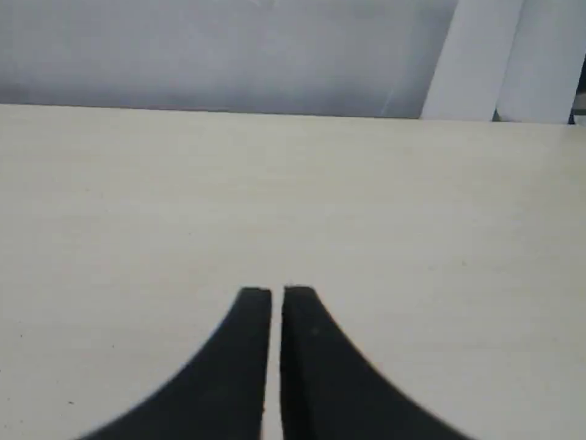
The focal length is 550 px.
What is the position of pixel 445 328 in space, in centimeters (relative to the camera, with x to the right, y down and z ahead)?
(11.1, 7.9, 40.9)

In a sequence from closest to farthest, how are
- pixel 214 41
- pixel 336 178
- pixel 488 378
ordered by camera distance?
1. pixel 488 378
2. pixel 336 178
3. pixel 214 41

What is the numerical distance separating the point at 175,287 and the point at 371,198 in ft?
0.771

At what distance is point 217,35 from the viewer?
0.699 metres

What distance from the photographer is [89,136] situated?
1.984 feet

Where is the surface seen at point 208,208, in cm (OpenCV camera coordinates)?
(-7.9, -1.1, 50.7)

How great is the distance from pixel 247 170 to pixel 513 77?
1.348 ft

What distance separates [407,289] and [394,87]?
0.406 metres

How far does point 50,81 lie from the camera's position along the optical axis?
27.86 inches

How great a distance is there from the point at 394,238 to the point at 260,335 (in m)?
0.419

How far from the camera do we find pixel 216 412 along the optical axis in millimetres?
68

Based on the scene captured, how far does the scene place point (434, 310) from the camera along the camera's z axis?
42.3cm

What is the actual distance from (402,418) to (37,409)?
0.989 feet

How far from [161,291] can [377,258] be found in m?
0.184

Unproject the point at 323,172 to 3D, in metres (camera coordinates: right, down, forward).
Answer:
(0.033, -0.052, 0.595)

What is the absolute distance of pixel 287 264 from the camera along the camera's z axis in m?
0.450

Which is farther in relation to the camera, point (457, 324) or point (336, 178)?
point (336, 178)

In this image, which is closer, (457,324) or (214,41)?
(457,324)

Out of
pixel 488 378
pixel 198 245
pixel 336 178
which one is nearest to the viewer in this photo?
pixel 488 378

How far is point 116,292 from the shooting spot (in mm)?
398

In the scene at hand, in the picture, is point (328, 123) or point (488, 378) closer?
point (488, 378)

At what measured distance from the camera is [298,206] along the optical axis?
529mm

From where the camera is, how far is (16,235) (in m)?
0.441
